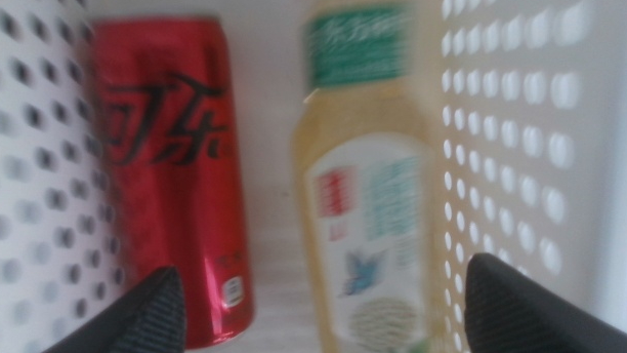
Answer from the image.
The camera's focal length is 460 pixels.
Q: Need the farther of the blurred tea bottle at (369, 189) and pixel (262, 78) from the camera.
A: Pixel (262, 78)
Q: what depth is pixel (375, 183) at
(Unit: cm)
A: 19.1 cm
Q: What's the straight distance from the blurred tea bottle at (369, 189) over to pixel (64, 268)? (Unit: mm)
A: 122 mm
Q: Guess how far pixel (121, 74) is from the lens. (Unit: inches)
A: 7.3 in
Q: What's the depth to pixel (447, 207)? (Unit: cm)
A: 24.6 cm
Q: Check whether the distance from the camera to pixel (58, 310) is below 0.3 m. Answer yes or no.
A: Yes
